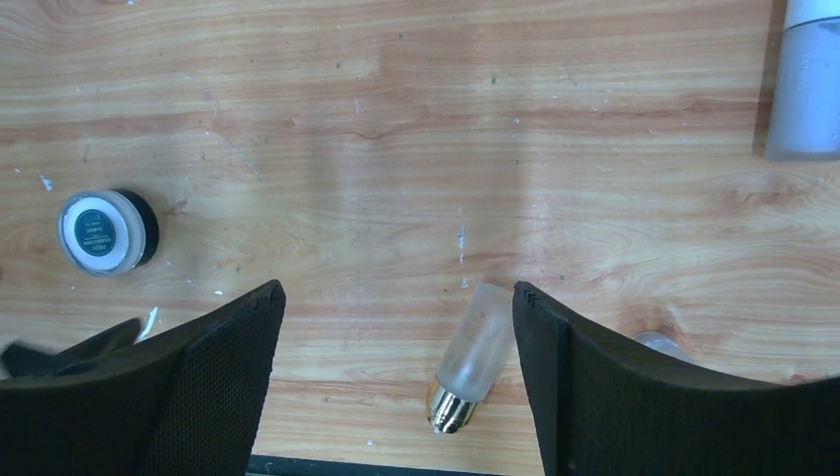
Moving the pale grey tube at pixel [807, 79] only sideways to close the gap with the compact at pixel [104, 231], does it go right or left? Left
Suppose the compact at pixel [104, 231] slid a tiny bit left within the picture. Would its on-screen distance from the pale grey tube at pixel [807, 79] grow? Yes
